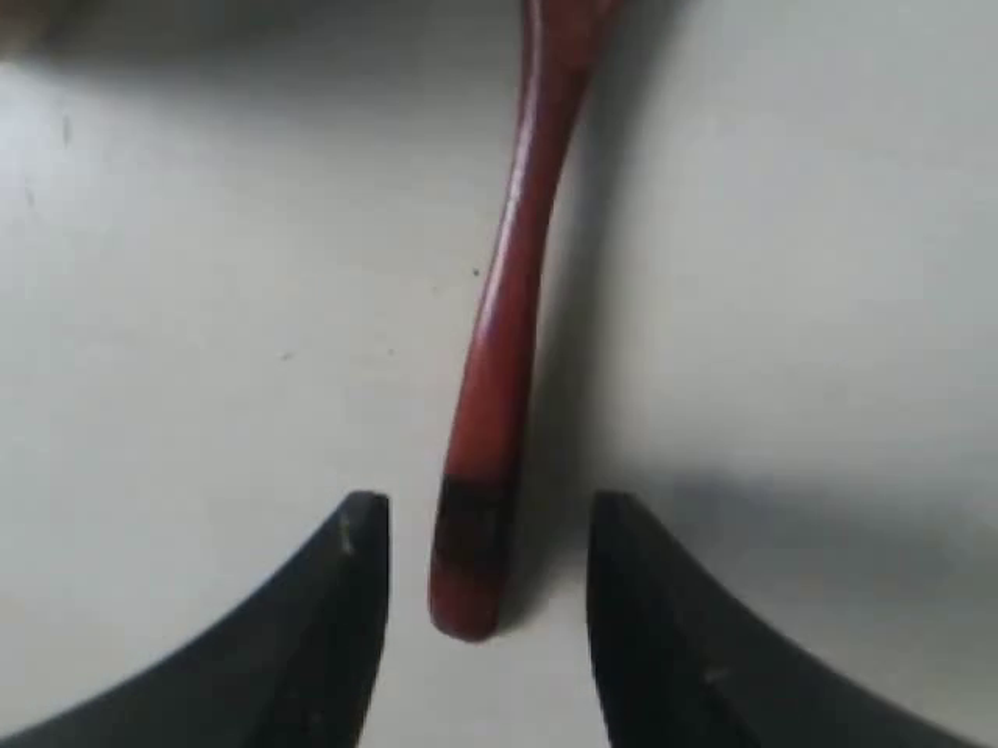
The forward distance from the fingertips along the tool axis to the wooden spoon at (563,30) is 0.017 m.
For alignment with the wooden spoon at (563,30), the direction of travel is right.
In the gripper frame, the vertical correction needed to align with the wooden spoon at (563,30) is 0.075 m up.
